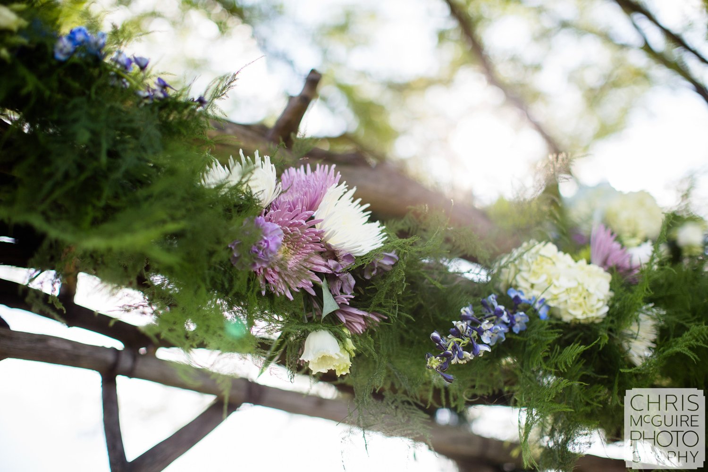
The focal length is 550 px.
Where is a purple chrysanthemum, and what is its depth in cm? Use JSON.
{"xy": [294, 254], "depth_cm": 58.0}
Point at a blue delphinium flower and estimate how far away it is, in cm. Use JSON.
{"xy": [479, 331], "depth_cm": 67.3}
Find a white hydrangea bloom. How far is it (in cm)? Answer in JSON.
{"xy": [558, 282], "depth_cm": 78.6}
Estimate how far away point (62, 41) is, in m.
0.497
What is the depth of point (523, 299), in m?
0.758
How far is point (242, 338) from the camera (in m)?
0.562
